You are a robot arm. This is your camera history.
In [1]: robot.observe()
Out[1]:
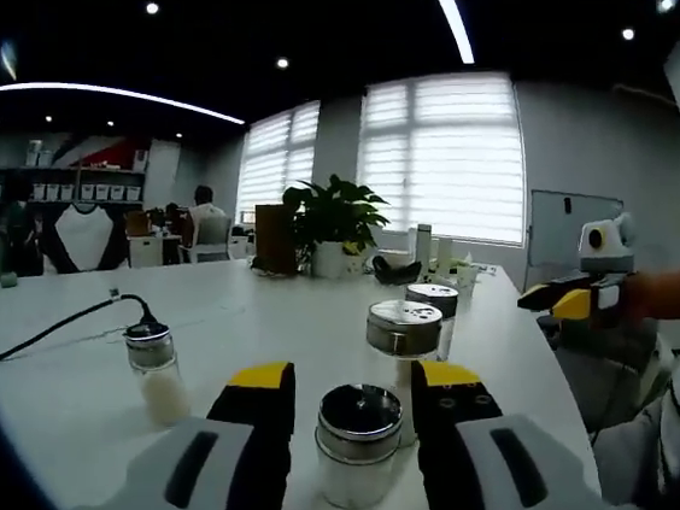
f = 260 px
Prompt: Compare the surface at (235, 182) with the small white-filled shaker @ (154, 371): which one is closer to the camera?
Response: the small white-filled shaker @ (154, 371)

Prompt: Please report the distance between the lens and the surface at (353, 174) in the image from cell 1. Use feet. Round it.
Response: 9 feet

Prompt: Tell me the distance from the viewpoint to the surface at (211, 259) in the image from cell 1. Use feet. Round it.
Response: 8 feet

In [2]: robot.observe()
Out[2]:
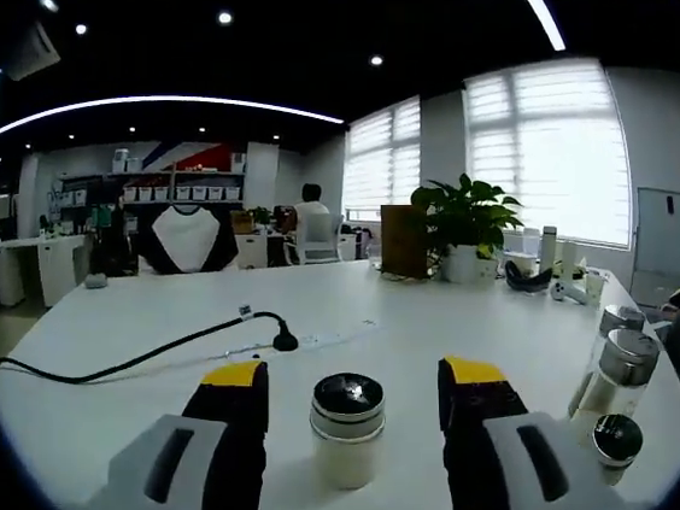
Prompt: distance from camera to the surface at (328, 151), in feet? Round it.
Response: 15 feet

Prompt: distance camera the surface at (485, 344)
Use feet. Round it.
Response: 1 foot

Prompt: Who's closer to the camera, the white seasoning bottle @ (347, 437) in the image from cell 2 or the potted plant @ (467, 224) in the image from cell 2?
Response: the white seasoning bottle

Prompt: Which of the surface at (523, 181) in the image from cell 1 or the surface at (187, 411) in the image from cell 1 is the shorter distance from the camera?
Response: the surface at (187, 411) in the image from cell 1

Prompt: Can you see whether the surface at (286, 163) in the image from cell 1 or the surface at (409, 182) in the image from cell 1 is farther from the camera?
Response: the surface at (286, 163) in the image from cell 1

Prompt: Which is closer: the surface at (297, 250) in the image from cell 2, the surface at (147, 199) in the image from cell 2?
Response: the surface at (297, 250) in the image from cell 2

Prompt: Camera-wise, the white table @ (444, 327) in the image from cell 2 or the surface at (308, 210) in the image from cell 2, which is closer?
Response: the white table @ (444, 327) in the image from cell 2

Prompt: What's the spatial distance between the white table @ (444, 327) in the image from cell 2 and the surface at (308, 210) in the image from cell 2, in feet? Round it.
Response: 8 feet

